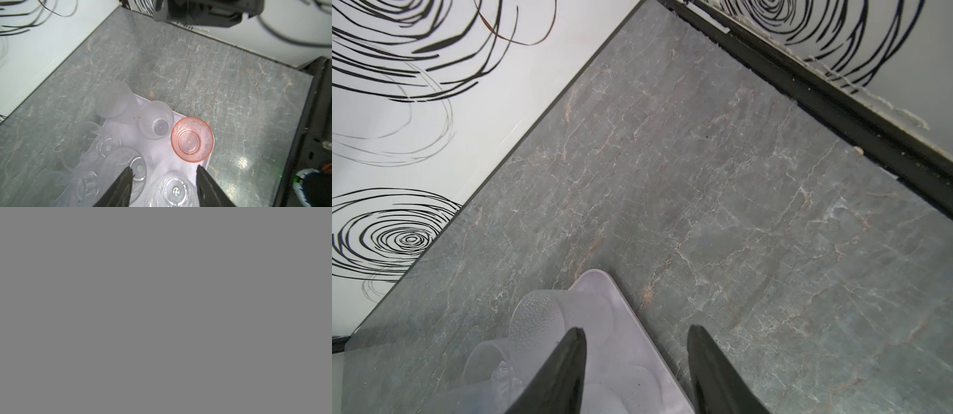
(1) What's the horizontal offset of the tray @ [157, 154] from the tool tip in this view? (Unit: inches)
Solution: Left 0.6 in
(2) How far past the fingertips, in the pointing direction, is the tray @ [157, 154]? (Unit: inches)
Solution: Around 5.4 in
